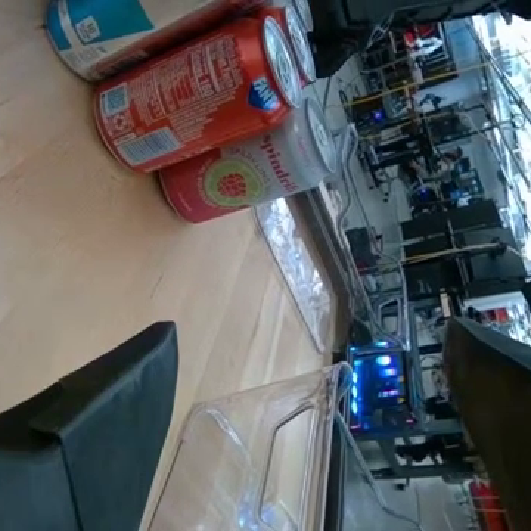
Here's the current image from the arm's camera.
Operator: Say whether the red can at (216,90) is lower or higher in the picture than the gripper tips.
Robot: Higher.
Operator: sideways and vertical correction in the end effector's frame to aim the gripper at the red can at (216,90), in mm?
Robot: Left 36 mm, up 51 mm.
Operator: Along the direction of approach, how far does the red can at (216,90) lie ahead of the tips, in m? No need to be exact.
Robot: About 0.18 m.
